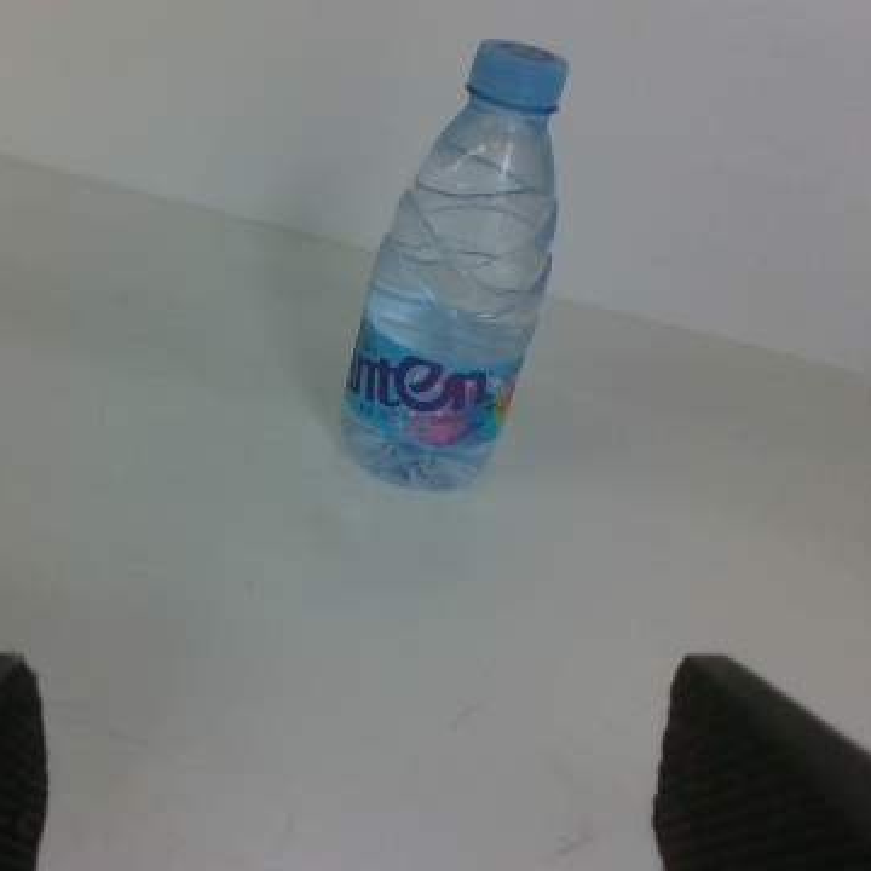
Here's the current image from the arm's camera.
Along the gripper's pointing direction, the bottle at (x=460, y=269) lies ahead of the fingertips by 28 centimetres.
For alignment with the bottle at (x=460, y=269), the direction of travel is right.
The left/right displacement of the blue cap relative to the tool tip is 6 centimetres to the right.
Along the tool axis, the blue cap sits beyond the tool tip by 27 centimetres.
The up/down offset of the blue cap from the tool axis, in the gripper frame, is 6 centimetres up.
